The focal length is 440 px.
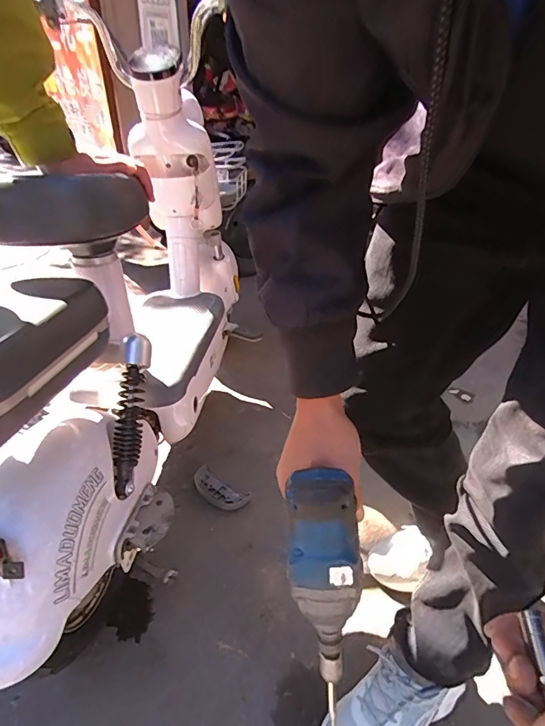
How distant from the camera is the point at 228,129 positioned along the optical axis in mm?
2153

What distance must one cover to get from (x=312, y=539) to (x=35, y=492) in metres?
0.434

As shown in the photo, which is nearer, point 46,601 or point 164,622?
point 46,601

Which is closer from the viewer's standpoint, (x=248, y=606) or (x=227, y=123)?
(x=248, y=606)

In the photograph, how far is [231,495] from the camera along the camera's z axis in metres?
1.069

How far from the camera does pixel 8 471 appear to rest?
595mm

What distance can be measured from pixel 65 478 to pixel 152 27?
1649mm

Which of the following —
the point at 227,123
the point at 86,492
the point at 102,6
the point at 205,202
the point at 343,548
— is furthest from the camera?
the point at 227,123

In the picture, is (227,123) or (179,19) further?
(227,123)

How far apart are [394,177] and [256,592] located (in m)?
0.791

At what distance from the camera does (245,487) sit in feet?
3.602

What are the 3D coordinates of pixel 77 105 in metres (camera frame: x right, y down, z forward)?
(-0.797, -1.055, 1.788)

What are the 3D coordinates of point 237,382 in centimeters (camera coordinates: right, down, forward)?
(-11.6, 6.3, 144.3)

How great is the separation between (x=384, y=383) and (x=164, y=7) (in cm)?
167.4

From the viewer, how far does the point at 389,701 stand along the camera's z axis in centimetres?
65.1

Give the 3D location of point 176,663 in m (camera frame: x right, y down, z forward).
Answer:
(-0.168, 0.525, 0.762)

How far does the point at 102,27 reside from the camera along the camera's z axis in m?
1.020

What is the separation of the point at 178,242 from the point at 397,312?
0.890m

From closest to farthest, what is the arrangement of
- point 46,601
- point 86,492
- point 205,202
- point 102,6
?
point 46,601, point 86,492, point 205,202, point 102,6

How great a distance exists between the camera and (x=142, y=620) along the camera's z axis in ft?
2.671

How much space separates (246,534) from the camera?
0.970 metres

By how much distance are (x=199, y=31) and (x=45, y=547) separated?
110.8cm

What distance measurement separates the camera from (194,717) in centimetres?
69.3
